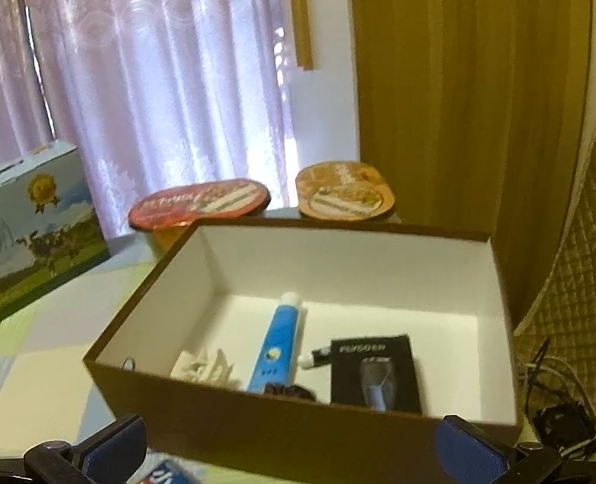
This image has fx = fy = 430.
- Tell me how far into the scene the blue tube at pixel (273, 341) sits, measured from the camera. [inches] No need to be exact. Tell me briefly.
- 18 in or so.
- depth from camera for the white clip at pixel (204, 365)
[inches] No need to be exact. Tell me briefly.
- Close to 16 in.
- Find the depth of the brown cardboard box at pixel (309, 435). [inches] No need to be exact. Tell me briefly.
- I'd say 11 in.
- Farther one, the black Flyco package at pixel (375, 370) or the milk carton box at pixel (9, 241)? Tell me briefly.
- I think the milk carton box.
